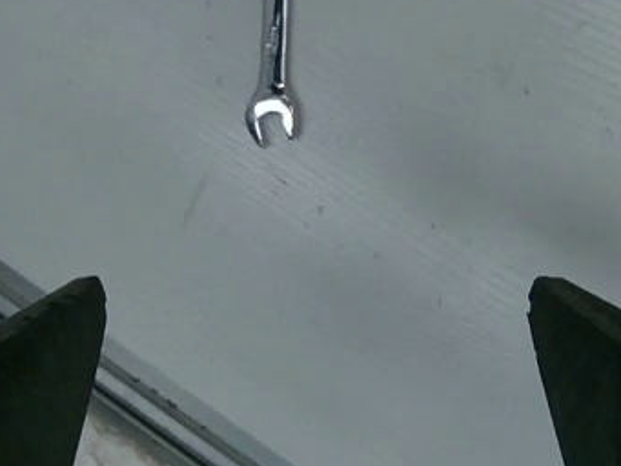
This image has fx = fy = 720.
In camera coordinates, the spot at <210, 217> has a depth of 33.4 centimetres.
The distance of the spot at <66, 401> from the spot at <501, 441> is about 21.7 centimetres.
Of the spot at <479, 228> and the spot at <66, 401>, the shallower in depth is the spot at <66, 401>.
The range from the camera to the spot at <474, 425> is 30.3 centimetres.
The distance separating the spot at <479, 228> and the spot at <474, 425> is roughly 8.3 centimetres.
